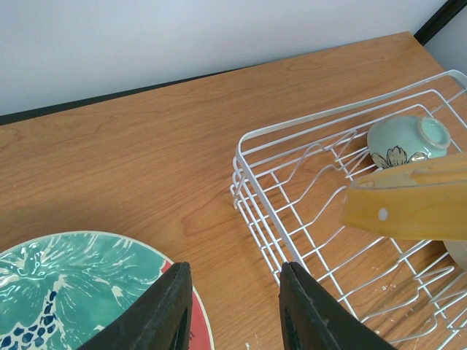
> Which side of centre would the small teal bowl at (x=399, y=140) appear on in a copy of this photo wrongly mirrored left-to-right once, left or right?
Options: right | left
left
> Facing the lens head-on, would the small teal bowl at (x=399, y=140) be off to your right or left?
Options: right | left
left
